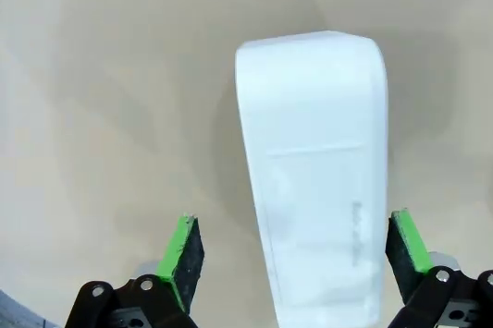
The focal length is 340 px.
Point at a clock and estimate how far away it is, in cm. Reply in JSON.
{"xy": [314, 183], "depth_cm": 11.0}
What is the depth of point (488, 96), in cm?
18.3
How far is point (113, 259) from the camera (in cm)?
19.7
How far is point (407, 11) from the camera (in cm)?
16.3
